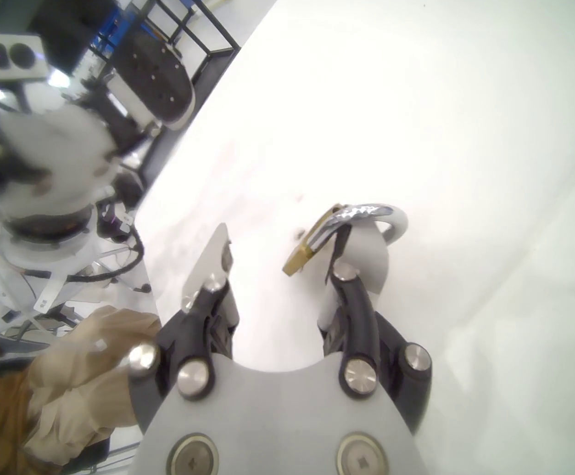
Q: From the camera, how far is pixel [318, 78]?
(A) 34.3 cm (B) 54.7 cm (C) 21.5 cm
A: C
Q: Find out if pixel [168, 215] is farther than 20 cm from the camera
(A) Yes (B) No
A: A
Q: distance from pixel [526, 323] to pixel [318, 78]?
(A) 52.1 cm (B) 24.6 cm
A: B
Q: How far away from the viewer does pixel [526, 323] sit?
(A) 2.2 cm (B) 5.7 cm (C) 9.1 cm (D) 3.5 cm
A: C
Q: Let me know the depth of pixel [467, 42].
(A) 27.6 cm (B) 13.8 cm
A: B
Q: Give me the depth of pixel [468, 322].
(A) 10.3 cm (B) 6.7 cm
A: A
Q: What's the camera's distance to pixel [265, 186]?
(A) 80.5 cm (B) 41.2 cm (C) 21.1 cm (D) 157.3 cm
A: C
